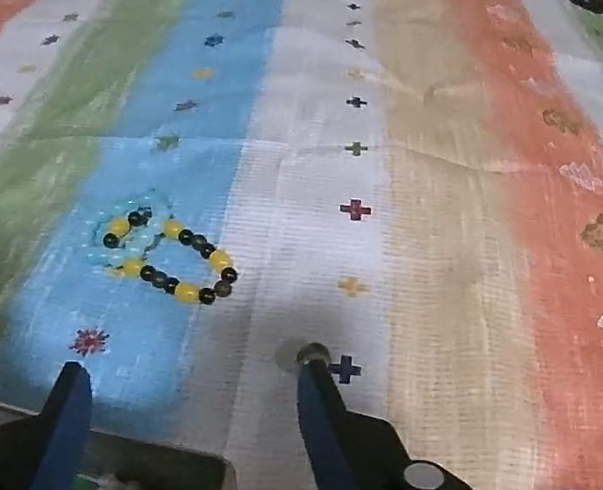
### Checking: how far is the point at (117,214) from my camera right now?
34.3 cm

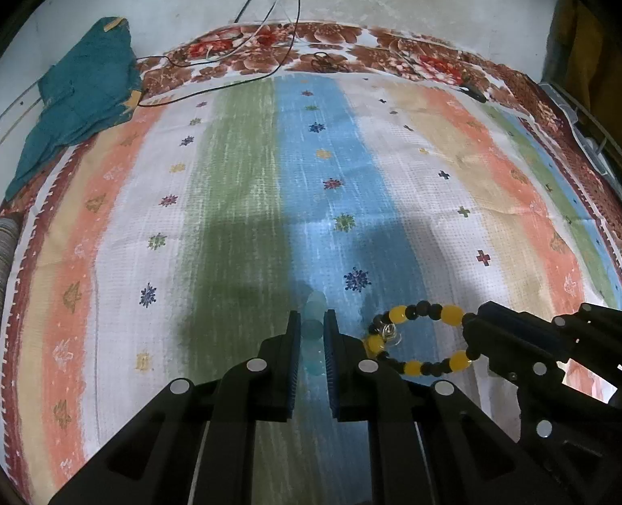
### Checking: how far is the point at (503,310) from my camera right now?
9.5 cm

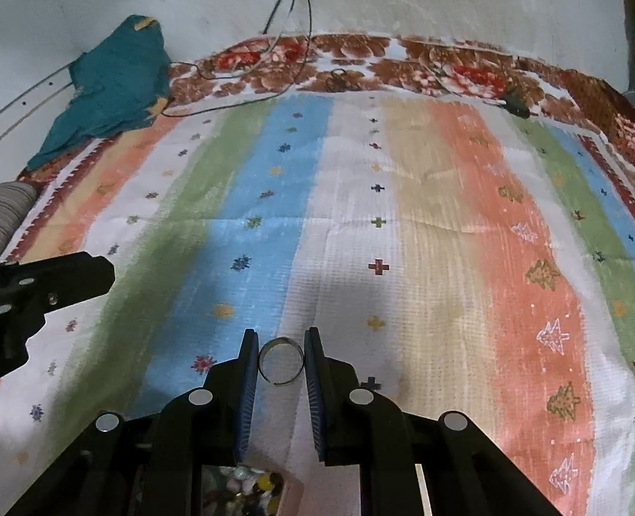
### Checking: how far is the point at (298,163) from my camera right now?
42.9 cm

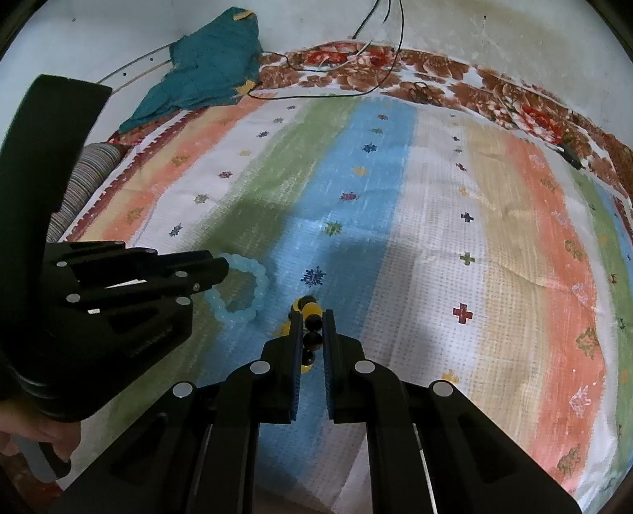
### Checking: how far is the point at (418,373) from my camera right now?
17.0 cm

